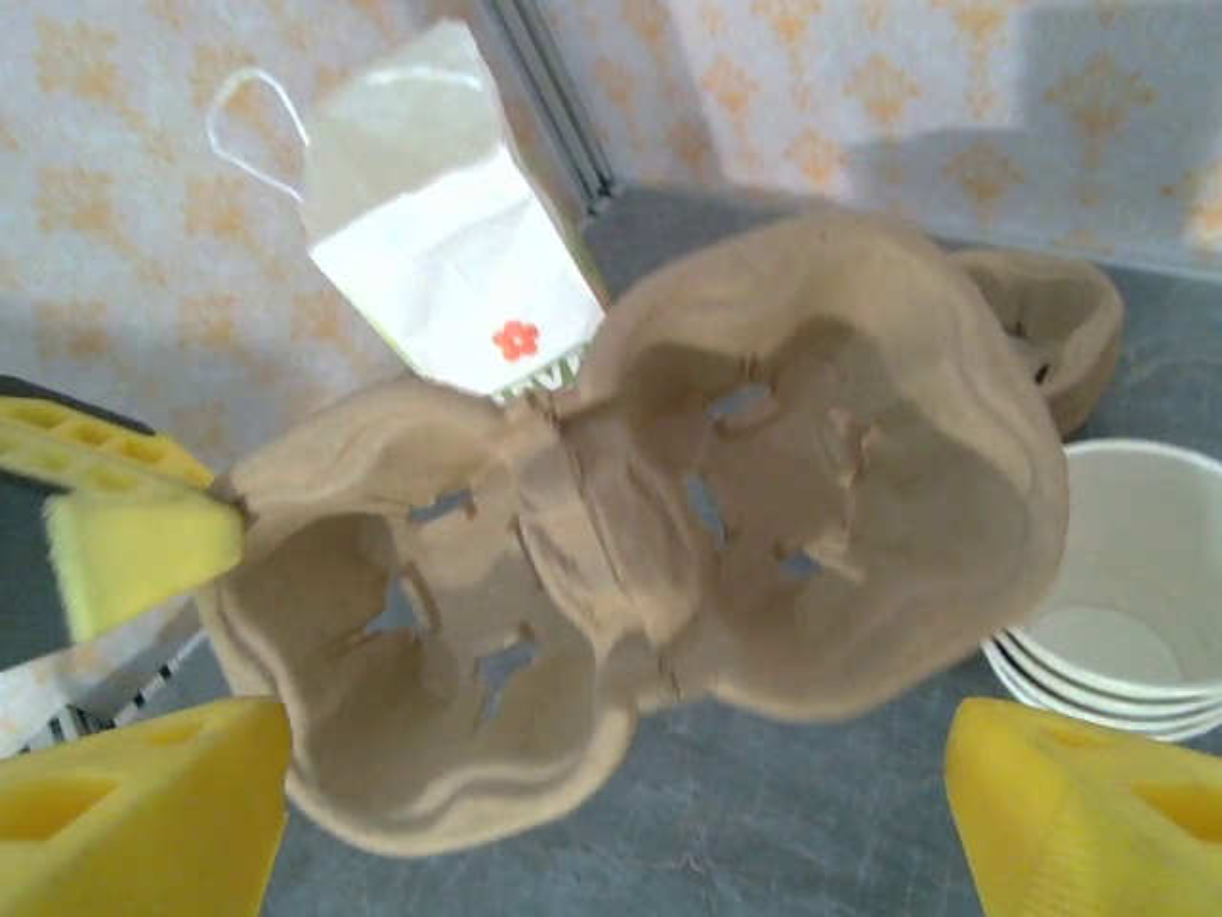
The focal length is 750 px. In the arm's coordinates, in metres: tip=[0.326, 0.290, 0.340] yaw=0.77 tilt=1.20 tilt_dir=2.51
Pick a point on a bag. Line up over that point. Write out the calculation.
Bag: at (430, 228)
Where the gripper would land: below the image
Offset right in the image ~ -0.132 m
Offset up in the image ~ 0.291 m
Image right, in the arm's axes = (cos(yaw), sin(yaw)) = (cos(0.77), sin(0.77)) = (0.718, 0.696)
Image up, in the arm's axes = (-sin(yaw), cos(yaw)) = (-0.696, 0.718)
Move = offset right * image right + offset up * image up = -0.132 * (0.718, 0.696) + 0.291 * (-0.696, 0.718) = (-0.297, 0.117) m
New position = tip + move = (0.326, 0.290) + (-0.297, 0.117) = (0.029, 0.407) m
Distance to move = sqrt((-0.297)**2 + 0.117**2) = 0.319 m
Already lined up (within 0.02 m)? 0.319 >= 0.02, so no
